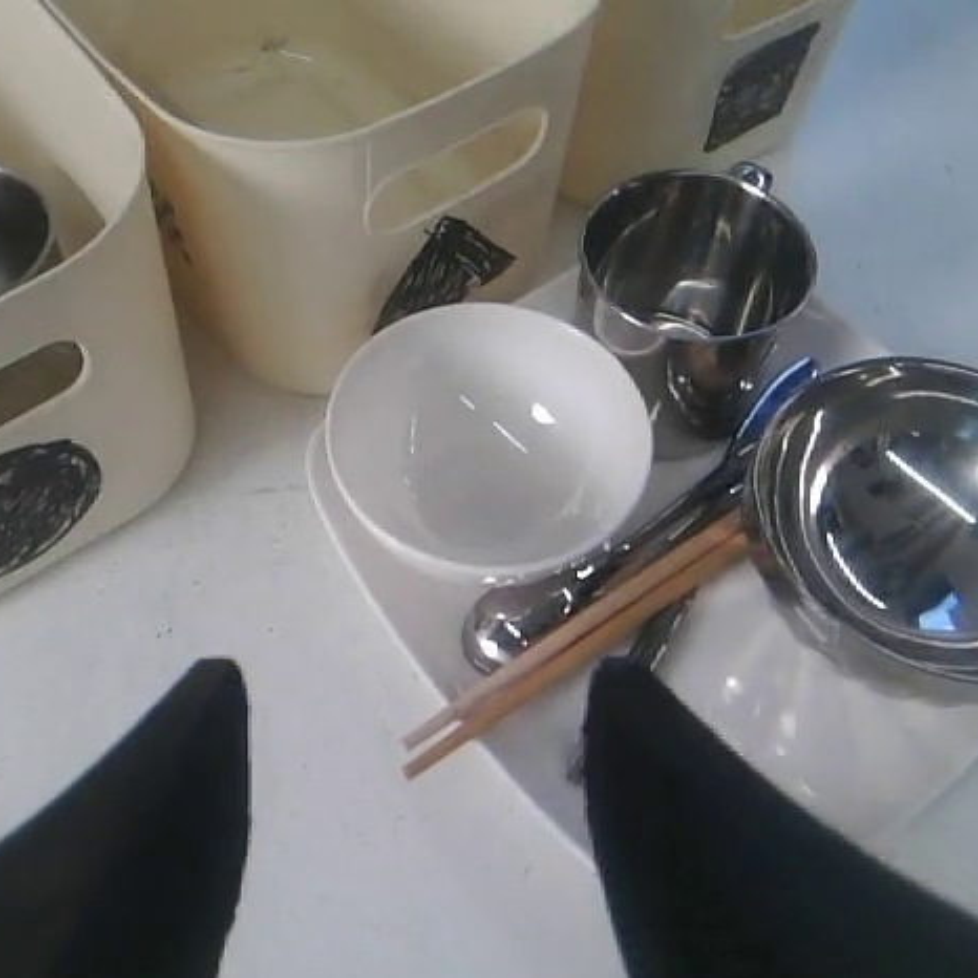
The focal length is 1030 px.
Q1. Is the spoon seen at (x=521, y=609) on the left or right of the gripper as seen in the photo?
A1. right

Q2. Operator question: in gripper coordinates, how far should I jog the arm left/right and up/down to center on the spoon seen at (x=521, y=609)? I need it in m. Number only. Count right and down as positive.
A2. 0.040, 0.109

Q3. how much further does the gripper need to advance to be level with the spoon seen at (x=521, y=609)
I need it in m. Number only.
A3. 0.226

